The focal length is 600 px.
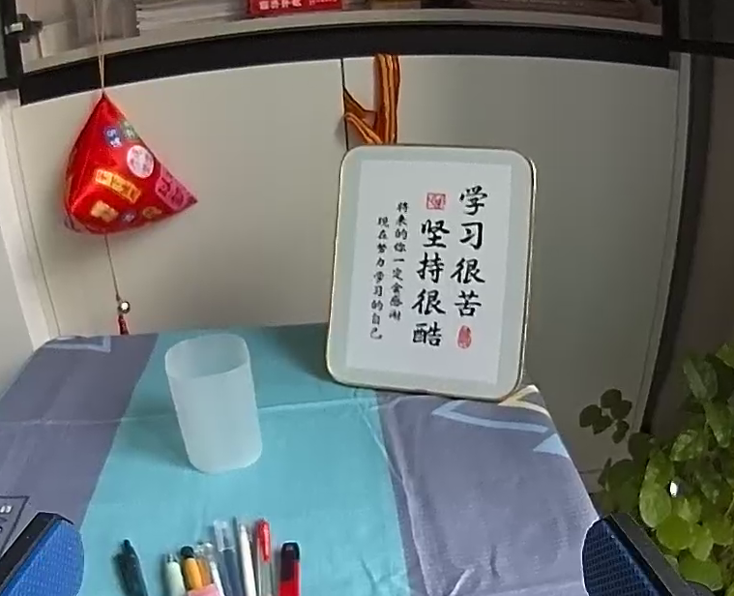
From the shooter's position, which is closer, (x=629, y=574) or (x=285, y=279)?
(x=629, y=574)

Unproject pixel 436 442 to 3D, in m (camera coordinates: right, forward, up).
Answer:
(0.061, 0.506, -0.125)

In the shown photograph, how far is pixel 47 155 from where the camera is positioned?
0.820 m

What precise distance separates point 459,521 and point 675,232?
28.53 inches

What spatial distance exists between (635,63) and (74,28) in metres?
0.889

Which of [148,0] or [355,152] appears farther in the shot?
[148,0]

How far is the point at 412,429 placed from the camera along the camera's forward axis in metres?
0.526

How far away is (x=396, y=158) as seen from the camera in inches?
23.03

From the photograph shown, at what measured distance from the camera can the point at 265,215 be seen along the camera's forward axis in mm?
880

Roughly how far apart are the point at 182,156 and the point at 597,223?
0.648 metres

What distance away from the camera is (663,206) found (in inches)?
35.10

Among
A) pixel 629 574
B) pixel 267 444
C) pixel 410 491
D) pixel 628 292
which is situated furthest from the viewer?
pixel 628 292

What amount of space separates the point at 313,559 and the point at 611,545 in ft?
1.099

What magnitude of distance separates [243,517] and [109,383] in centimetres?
27.4

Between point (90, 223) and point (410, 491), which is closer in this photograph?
point (410, 491)

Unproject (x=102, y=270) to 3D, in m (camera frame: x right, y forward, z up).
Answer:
(-0.428, 0.905, 0.050)

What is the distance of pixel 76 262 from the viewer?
0.897 meters

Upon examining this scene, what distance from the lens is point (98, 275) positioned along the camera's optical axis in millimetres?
908

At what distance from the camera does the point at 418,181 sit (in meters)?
0.579

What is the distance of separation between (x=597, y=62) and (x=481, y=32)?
18.0cm

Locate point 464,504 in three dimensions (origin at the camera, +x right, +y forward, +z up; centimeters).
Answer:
(7.6, 43.5, -15.7)

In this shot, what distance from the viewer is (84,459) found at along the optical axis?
49.0cm

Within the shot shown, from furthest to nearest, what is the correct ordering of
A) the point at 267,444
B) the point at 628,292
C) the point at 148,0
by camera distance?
the point at 628,292 > the point at 148,0 > the point at 267,444
